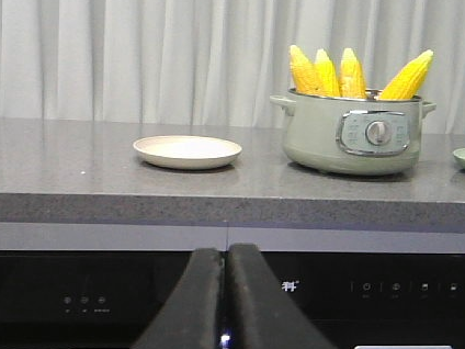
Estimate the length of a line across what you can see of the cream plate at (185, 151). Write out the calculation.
Real span ≈ 17.4 cm
Endpoints: (135, 148), (236, 155)
Span in pixels = √((236 − 135)² + (155 − 148)²) = 101 px
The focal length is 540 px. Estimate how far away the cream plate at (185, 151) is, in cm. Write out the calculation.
Depth = focal length × real span ÷ span in pixels = 540 × 17.4 ÷ 101 = 93.0 cm
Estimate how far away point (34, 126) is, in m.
1.251
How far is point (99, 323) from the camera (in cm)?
76.3
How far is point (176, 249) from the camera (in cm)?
76.0
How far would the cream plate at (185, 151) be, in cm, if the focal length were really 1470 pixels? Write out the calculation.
Depth = focal length × real span ÷ span in pixels = 1470 × 17.4 ÷ 101 = 253.2 cm
